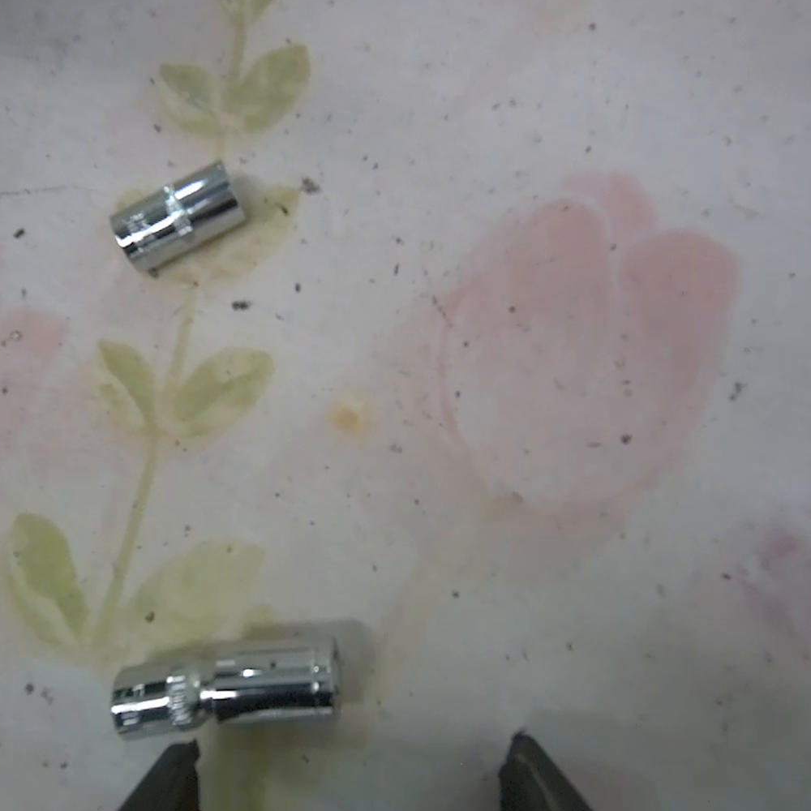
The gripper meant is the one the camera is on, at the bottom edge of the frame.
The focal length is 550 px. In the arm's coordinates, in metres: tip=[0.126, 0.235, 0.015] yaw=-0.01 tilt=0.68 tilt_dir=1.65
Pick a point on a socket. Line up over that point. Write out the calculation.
Socket: at (226, 690)
Where the gripper would land: (347, 763)
Gap right in the picture ≈ -0.022 m
Gap up in the picture ≈ 0.013 m
Picture right, in the arm's axes = (cos(yaw), sin(yaw)) = (cos(-0.01), sin(-0.01)) = (1.000, -0.010)
Picture up, in the arm's axes = (-sin(yaw), cos(yaw)) = (0.010, 1.000)
Move = gap right · picture right + gap up · picture up = -0.022 · (1.000, -0.010) + 0.013 · (0.010, 1.000) = (-0.022, 0.013) m
Target = tip + move = (0.126, 0.235) + (-0.022, 0.013) = (0.104, 0.248) m
Length of the move = √((-0.022)² + 0.013²) = 0.026 m
Lined up to begin with (within 0.02 m)? 0.026 ≥ 0.02, so no
